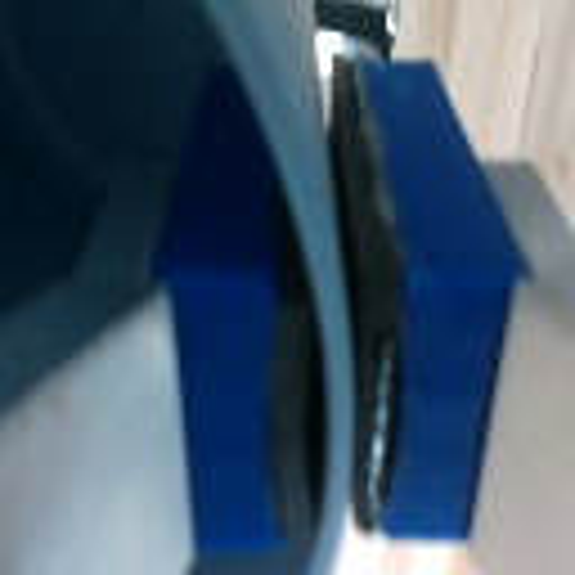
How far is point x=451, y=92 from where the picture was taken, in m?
0.412 meters
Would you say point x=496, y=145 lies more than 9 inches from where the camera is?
yes
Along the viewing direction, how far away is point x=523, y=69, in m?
0.420 meters
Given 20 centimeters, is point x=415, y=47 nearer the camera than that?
no
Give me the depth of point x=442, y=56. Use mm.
403 millimeters
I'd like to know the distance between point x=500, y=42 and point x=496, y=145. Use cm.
5.8 centimeters
